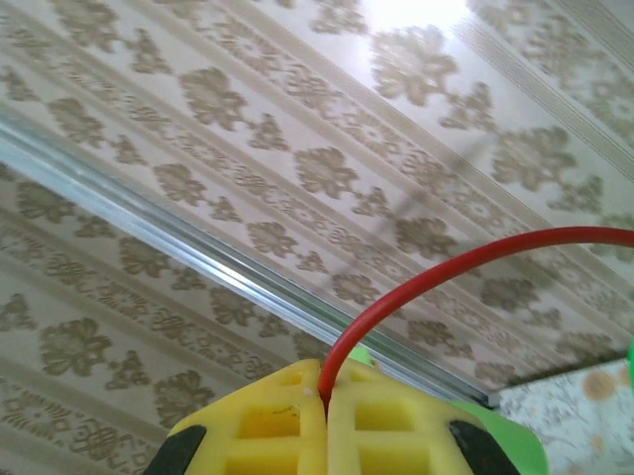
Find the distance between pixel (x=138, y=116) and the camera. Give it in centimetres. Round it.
42cm

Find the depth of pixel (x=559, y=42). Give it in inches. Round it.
11in

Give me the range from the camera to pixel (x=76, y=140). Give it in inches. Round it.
19in

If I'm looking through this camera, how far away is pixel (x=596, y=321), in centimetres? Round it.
46cm

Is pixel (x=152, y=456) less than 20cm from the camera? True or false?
false

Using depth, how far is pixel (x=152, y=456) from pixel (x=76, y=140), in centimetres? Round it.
38cm

